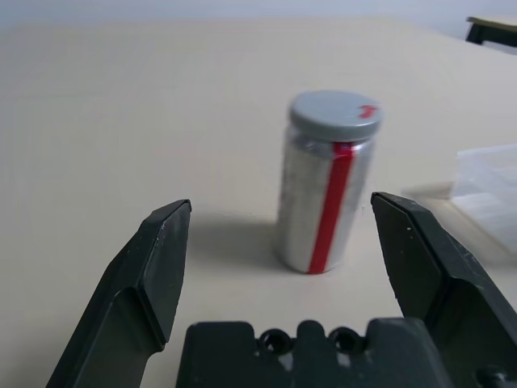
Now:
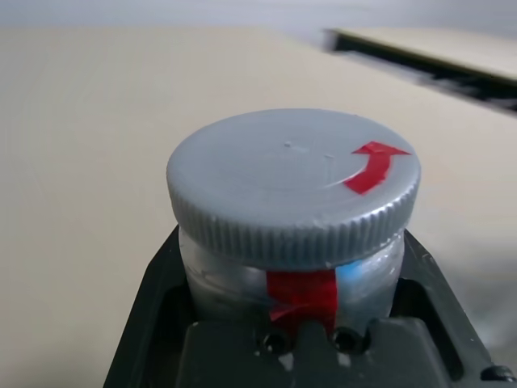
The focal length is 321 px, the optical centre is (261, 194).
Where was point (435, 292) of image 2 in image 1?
on the gripper
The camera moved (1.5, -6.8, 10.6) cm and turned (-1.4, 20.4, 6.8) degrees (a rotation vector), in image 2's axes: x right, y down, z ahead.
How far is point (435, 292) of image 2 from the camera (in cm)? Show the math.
Match in image 1: it moves with the camera, so can't triangulate
Depth by eye ≈ 7.6 cm
